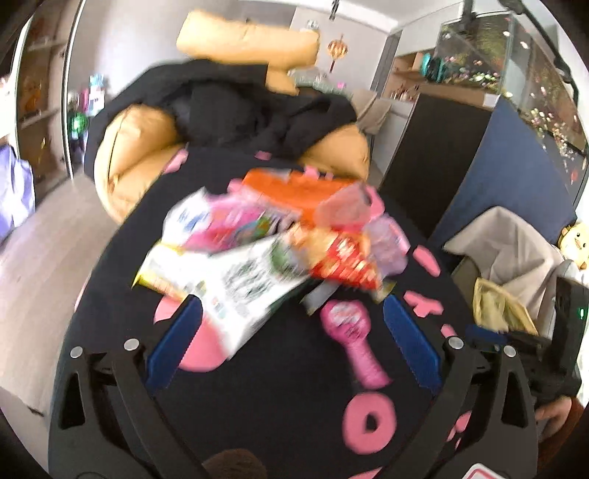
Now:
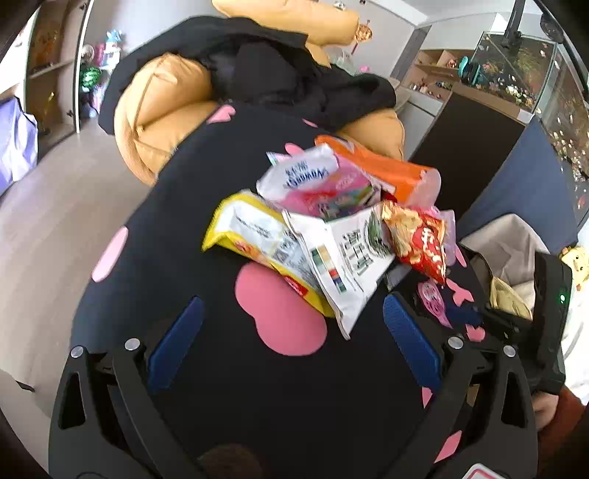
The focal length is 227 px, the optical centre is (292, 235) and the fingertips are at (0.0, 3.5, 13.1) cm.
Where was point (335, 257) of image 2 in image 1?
[217, 288]
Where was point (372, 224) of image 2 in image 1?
[278, 250]
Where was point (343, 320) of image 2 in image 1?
[226, 342]
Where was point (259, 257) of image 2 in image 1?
[169, 292]
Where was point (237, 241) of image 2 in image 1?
[151, 280]
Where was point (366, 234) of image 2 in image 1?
[269, 261]
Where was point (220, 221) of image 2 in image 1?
[142, 264]
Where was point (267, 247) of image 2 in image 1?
[175, 283]
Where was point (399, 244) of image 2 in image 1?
[315, 264]
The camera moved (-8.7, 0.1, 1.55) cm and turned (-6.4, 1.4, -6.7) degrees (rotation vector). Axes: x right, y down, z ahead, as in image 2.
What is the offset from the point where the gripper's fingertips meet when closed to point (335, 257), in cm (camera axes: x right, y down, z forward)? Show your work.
Match in image 1: (217, 288)
Lens distortion: small
With the camera's turn undone = (217, 288) rotated by (6.4, -1.4, 6.7) degrees = (208, 253)
Shift in x = 208 - 335 = -127 px
Pixels from centre = 208 - 292 = -84 px
Depth = (focal length * move right - pixels from centre * move ahead) / shift = (227 * (-8.7) - (-84) * 1.55) / (-127) = (-1974.9 - (-130.2)) / (-127) = -1844.7 / (-127) = 14.5 cm
Right of the camera = (x - centre x) * depth / focal length = (335 - 292) * 14.5 / 227 = 2.7 cm
Down from the camera = (y - centre y) * depth / focal length = (257 - 235) * 14.5 / 227 = 1.4 cm
From the fingertips = (right, down, depth) - fingertips = (2.7, 1.4, 14.5) - (0.0, 3.5, 13.1) = (2.7, -2.1, 1.4) cm
If I closed now, would that point be between the fingertips? no
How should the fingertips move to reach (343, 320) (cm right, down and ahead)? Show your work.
Match in image 1: (226, 342)
Lens distortion: too large to triangulate
Depth by eye ≈ 12.8 cm
Right of the camera ≈ 3.1 cm
Down from the camera ≈ 5.2 cm
From the fingertips = (right, down, depth) - fingertips = (3.1, 5.2, 12.8) - (0.0, 3.5, 13.1) = (3.1, 1.7, -0.3) cm
If I closed now, would that point be between the fingertips? maybe
